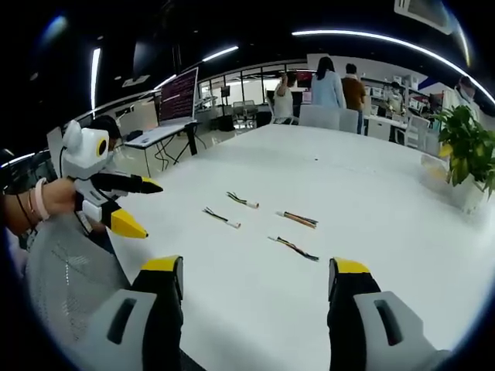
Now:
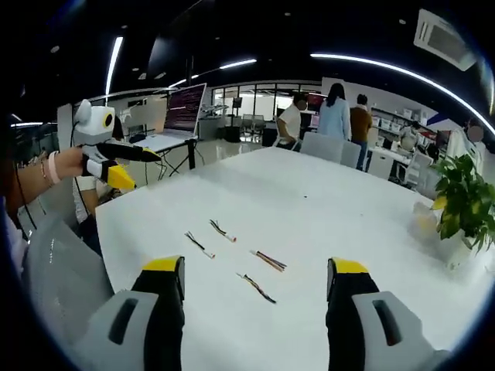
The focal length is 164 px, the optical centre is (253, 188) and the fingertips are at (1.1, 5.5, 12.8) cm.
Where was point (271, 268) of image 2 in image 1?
[303, 226]
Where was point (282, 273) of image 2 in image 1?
[315, 229]
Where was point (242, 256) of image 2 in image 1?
[269, 220]
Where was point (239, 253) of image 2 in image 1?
[265, 218]
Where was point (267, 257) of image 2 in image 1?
[297, 216]
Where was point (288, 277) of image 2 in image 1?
[322, 231]
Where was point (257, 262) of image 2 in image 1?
[287, 222]
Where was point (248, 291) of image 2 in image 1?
[284, 251]
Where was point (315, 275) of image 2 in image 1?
[348, 226]
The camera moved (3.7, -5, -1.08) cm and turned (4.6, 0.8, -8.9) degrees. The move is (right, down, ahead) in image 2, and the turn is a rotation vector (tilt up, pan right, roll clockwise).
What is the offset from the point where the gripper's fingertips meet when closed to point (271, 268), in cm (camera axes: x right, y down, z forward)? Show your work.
Same point in image 1: (303, 226)
Lens distortion: small
Without the rotation = (303, 226) rotated by (-4.6, -0.8, 8.9) degrees = (294, 247)
Parallax in x = 294 - 271 = 23 px
Pixels from centre = 294 - 253 = 41 px
Depth = (focal length * move right - pixels from centre * move ahead) / parallax = (164 * 3.7 - 41 * (-1.08)) / 23 = (606.8 - (-44.28)) / 23 = 651.08 / 23 = 28.3 cm
Right of the camera ~ 3.5 cm
Down from the camera ~ 15.1 cm
From the fingertips = (right, down, depth) - fingertips = (3.5, 15.1, 28.3) - (1.1, 5.5, 12.8) = (2.4, 9.6, 15.5) cm
Would the fingertips close on that exact spot? no
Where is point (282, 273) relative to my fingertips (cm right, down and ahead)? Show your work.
Same point in image 1: (315, 229)
Lens distortion: large, but it has little effect on this depth
Without the rotation = (315, 229) rotated by (-4.6, -0.8, 8.9) degrees = (306, 252)
Parallax in x = 306 - 282 = 24 px
Pixels from centre = 306 - 253 = 53 px
Depth = (focal length * move right - pixels from centre * move ahead) / parallax = (164 * 3.7 - 53 * (-1.08)) / 24 = (606.8 - (-57.24)) / 24 = 664.04 / 24 = 27.7 cm
Right of the camera ~ 5.5 cm
Down from the camera ~ 16.0 cm
From the fingertips = (right, down, depth) - fingertips = (5.5, 16.0, 27.7) - (1.1, 5.5, 12.8) = (4.4, 10.5, 14.9) cm
Would the fingertips close on that exact spot? no
